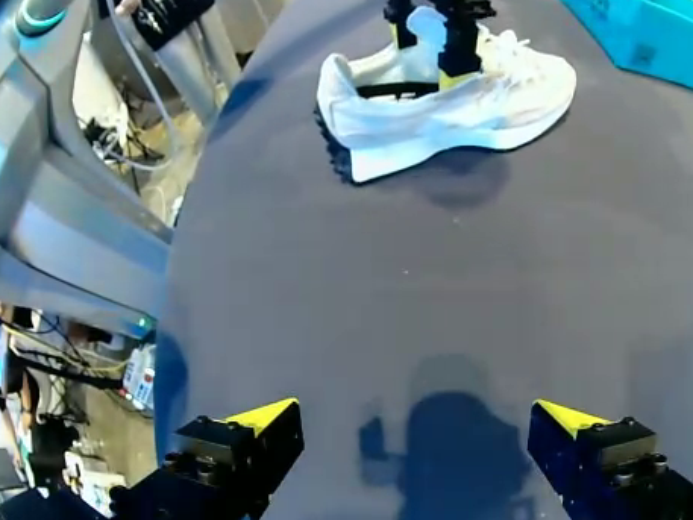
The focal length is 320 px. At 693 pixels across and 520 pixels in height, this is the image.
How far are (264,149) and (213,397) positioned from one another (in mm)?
300

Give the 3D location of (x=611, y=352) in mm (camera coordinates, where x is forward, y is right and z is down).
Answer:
(186, 214, 74)

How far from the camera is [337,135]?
0.274 m

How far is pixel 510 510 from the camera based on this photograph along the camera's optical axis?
16.9 cm

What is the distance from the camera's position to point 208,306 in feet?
1.078

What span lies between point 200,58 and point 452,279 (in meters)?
1.662

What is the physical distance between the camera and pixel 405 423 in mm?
225

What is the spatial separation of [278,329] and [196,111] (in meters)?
1.652

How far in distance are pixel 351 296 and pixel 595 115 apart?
0.357m

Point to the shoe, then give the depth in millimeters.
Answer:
[442,106], 242 millimeters

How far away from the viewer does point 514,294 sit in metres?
0.234

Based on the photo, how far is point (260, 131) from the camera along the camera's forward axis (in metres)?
0.414

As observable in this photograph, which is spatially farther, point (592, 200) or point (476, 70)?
point (592, 200)

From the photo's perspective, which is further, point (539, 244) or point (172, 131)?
point (172, 131)

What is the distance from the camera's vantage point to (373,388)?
243 millimetres

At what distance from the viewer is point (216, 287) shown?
335mm

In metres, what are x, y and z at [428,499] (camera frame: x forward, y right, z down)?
(0.195, 0.055, 0.190)

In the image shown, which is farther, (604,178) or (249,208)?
(249,208)
